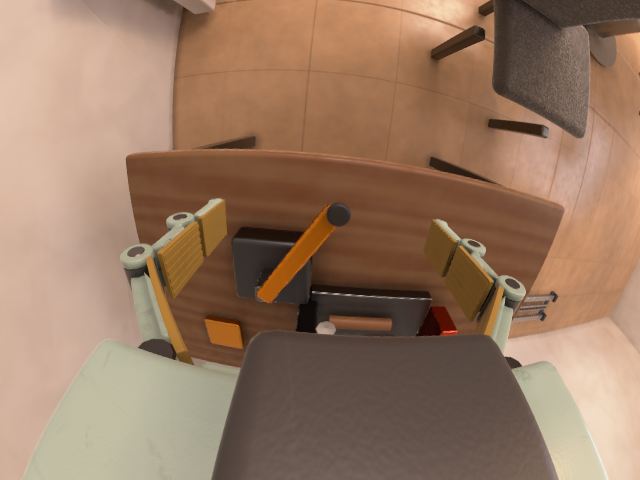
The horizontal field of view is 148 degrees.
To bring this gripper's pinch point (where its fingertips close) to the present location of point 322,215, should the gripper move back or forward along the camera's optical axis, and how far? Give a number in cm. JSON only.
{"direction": "forward", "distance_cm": 9.0}

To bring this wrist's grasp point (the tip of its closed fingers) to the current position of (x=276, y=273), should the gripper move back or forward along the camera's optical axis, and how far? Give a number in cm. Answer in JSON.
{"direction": "forward", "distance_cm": 12.9}

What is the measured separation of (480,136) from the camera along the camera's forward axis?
1.020 m

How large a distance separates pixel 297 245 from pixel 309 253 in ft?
0.061

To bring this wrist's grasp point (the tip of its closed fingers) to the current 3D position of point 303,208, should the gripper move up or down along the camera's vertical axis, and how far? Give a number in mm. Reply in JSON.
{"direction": "up", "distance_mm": 41}

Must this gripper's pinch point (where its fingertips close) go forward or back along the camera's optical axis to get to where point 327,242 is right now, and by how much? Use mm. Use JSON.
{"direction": "forward", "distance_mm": 238}

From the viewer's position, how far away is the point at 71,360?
18.28 inches

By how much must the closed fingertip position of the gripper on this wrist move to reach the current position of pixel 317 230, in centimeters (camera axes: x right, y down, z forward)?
(-1.0, 0.1, 9.8)

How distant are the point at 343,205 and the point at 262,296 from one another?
7.26 inches

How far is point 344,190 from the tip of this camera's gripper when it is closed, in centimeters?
20.8

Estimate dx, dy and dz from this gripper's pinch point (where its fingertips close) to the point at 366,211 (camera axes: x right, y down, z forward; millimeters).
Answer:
(72, -36, 209)

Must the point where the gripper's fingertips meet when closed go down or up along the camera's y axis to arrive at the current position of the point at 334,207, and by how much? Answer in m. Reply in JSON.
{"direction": "up", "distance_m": 0.023}

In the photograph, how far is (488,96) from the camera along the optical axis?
0.917 meters

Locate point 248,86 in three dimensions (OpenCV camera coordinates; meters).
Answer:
(-0.332, -0.712, 0.965)

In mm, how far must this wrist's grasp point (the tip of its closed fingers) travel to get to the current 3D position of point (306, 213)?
218

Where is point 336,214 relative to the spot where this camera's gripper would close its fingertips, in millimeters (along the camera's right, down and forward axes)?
(11, -16, 68)

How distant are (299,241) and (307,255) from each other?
0.022 m

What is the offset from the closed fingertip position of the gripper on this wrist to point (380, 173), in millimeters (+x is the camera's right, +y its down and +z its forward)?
(91, -95, 179)

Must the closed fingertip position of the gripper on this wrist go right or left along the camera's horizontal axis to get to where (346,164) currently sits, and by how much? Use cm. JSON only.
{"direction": "right", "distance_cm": 3.5}

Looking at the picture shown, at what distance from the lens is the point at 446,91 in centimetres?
93.6
